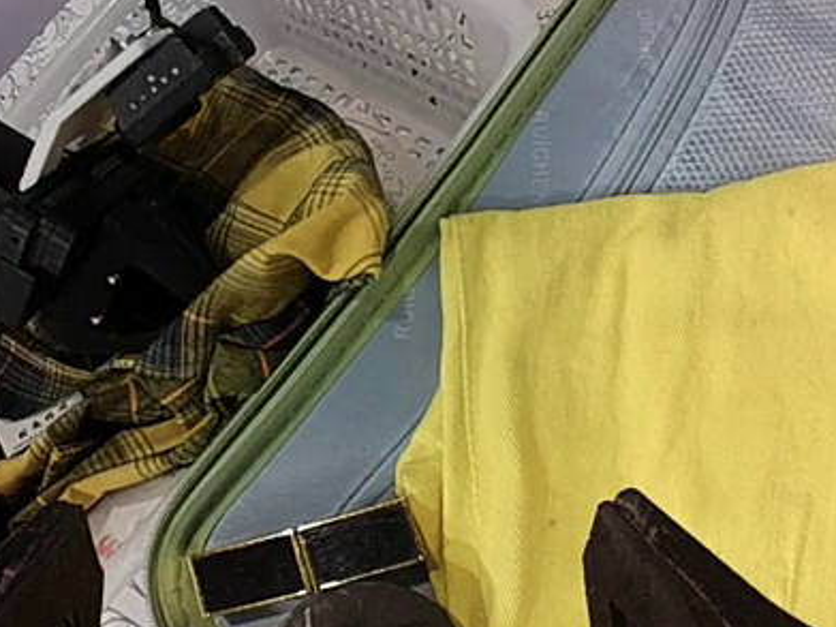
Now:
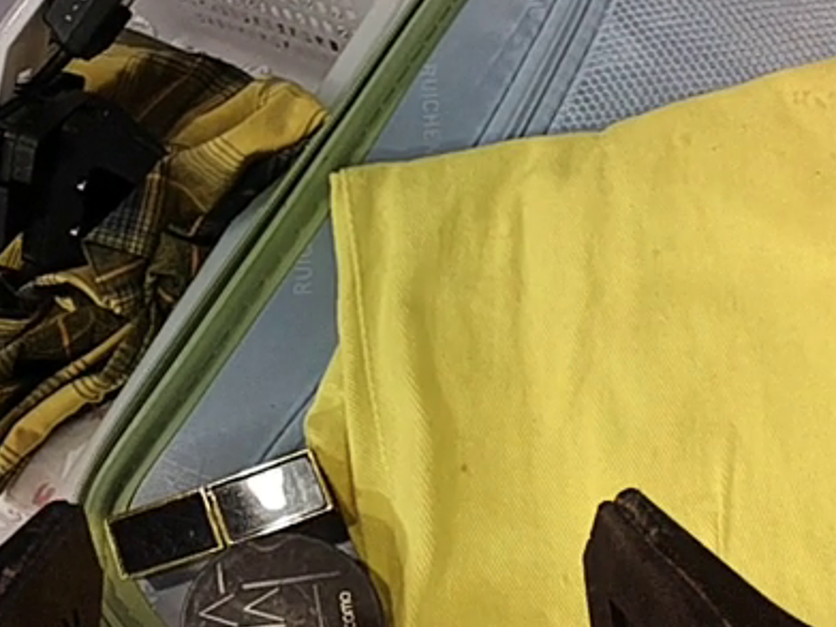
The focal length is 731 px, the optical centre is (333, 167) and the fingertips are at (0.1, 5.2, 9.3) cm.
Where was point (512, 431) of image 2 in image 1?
[601, 489]
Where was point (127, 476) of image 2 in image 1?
[207, 512]
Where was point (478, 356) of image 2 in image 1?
[575, 413]
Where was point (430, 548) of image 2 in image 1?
[517, 602]
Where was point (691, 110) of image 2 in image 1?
[796, 181]
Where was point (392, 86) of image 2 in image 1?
[505, 132]
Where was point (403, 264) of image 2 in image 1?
[509, 317]
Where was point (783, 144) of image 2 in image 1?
out of view
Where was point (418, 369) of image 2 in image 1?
[517, 425]
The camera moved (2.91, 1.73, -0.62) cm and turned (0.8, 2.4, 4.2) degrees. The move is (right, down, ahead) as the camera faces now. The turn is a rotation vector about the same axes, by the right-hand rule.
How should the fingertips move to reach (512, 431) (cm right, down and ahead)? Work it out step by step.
Match in image 1: (601, 489)
Lens distortion: too large to triangulate
Depth by eye ≈ 22.7 cm
Right of the camera ≈ 5.9 cm
Down from the camera ≈ 8.7 cm
Offset = (right, down, depth) − fingertips = (5.9, 8.7, 22.7) − (0.1, 5.2, 9.3) = (5.8, 3.5, 13.4) cm
Would closing now pinch that exact spot? no
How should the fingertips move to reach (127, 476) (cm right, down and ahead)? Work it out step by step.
Match in image 1: (207, 512)
Lens distortion: too large to triangulate
Depth by eye ≈ 24.2 cm
Right of the camera ≈ -7.5 cm
Down from the camera ≈ 11.2 cm
Offset = (right, down, depth) − fingertips = (-7.5, 11.2, 24.2) − (0.1, 5.2, 9.3) = (-7.6, 6.0, 14.9) cm
Would closing now pinch that exact spot? no
